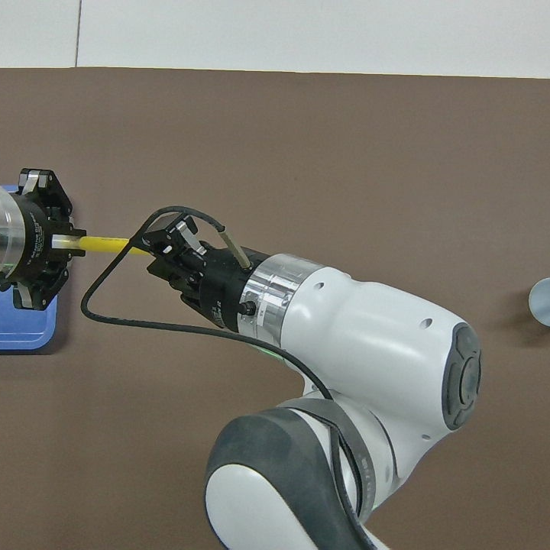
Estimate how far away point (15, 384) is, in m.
0.849
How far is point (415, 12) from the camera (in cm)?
95.9
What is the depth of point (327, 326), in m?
0.374
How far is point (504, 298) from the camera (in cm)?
88.3
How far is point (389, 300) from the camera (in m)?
0.367
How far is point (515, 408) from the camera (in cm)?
85.2
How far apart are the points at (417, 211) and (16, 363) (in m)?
0.712
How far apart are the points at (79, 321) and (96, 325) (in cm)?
2.8
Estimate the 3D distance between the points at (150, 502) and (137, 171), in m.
0.543
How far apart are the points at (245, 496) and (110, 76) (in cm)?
83.4
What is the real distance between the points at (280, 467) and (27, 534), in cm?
70.8
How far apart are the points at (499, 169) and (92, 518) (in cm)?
88.7
